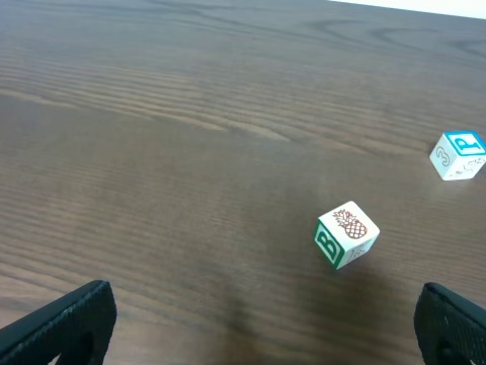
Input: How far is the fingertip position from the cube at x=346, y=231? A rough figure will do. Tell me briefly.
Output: I'd put it at 13 cm.
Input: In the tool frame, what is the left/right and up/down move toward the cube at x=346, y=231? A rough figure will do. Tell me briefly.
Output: Go 6 cm to the right and 5 cm down.
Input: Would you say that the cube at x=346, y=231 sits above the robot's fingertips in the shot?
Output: Yes.
